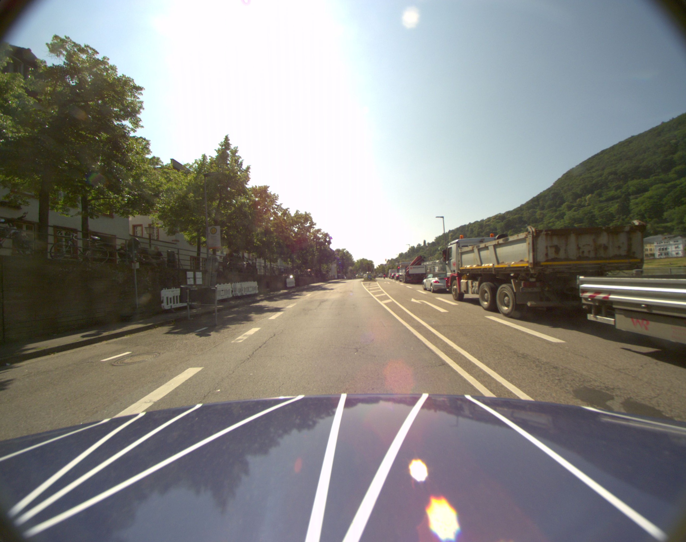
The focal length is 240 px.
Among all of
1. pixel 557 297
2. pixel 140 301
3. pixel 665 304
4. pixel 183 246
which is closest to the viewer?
pixel 665 304

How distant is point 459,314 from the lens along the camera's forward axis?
9315 mm

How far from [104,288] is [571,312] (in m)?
14.4

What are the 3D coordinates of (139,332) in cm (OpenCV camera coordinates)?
(-633, 181, 743)

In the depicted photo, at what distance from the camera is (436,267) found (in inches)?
1798

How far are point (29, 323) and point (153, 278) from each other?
12.7 feet

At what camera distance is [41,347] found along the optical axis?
20.0 feet

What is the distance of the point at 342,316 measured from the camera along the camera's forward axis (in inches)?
373

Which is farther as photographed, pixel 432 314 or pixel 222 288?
pixel 222 288

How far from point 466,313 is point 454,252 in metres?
3.87

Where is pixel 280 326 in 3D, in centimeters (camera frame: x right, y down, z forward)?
(-211, 175, 801)

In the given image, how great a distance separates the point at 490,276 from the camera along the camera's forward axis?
28.6 feet

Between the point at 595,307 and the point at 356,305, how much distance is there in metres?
9.29

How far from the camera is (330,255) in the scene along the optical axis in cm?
4557

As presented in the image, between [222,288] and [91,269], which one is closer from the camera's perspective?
[91,269]

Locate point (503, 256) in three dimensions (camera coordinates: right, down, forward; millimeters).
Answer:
(5069, -555, 7678)

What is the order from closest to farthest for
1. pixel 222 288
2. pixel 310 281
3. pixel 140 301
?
1. pixel 140 301
2. pixel 222 288
3. pixel 310 281

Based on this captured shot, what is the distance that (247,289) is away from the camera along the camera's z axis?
54.6 ft

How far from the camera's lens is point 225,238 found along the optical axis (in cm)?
1575

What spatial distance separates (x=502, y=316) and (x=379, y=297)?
874cm

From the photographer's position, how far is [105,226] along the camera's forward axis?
2022cm

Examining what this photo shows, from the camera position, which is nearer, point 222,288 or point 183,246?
point 222,288

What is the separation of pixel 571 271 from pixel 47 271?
14.3 m
